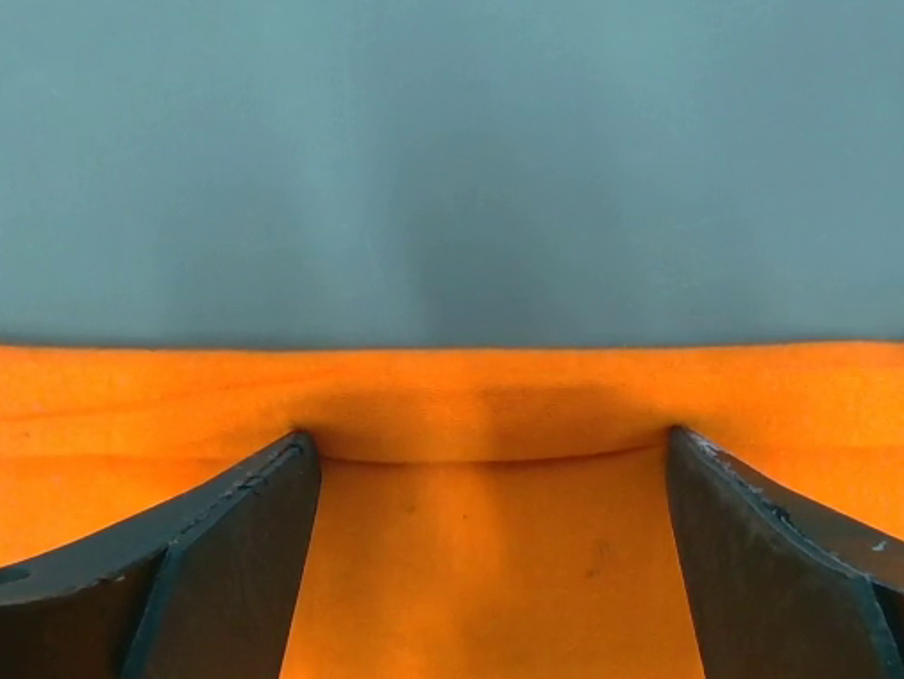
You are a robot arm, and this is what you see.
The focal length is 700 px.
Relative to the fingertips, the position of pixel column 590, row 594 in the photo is lower.
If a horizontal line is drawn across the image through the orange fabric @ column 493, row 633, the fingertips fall above it.
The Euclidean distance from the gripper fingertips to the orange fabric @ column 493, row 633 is 39 mm.
